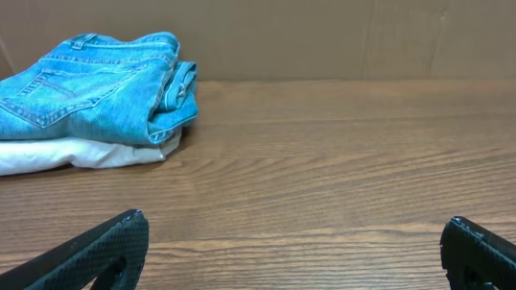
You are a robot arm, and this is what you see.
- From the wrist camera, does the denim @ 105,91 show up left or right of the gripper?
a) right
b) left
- b
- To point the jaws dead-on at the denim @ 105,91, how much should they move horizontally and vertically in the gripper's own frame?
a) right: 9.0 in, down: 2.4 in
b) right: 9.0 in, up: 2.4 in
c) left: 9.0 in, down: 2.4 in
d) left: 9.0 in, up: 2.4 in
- c
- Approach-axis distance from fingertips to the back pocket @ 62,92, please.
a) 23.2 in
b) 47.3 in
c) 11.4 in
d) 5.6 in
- c
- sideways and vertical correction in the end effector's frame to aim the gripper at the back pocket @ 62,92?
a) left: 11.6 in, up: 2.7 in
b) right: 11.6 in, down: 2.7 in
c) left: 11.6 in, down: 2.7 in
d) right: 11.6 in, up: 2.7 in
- c
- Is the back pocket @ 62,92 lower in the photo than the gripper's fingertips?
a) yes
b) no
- b
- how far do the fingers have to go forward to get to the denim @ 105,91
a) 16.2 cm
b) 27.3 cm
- b
